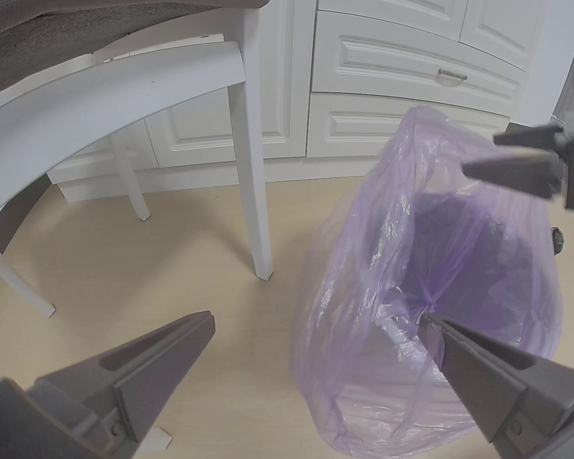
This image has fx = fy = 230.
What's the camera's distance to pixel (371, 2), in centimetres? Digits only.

31.6

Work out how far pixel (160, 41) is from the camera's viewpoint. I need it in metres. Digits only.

0.192

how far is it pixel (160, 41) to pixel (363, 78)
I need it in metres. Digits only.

0.442

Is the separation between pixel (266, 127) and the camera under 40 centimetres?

No

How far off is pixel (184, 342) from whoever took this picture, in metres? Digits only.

0.080

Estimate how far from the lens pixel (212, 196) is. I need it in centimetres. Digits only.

61.5

